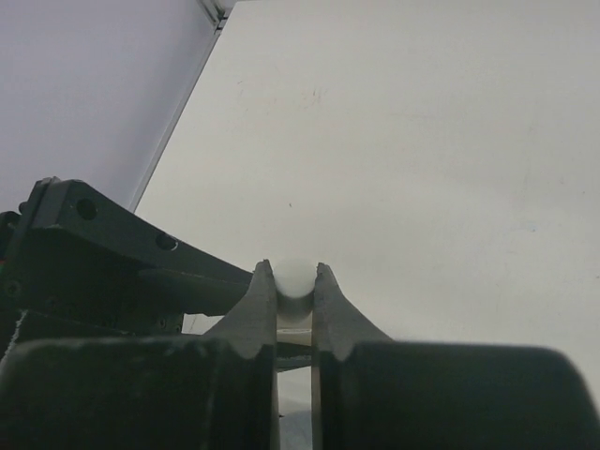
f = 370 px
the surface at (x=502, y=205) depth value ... 44.8 cm
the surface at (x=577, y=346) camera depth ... 37.4 cm
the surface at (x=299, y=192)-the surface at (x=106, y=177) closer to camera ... the surface at (x=299, y=192)
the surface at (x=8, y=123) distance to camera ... 51.4 cm
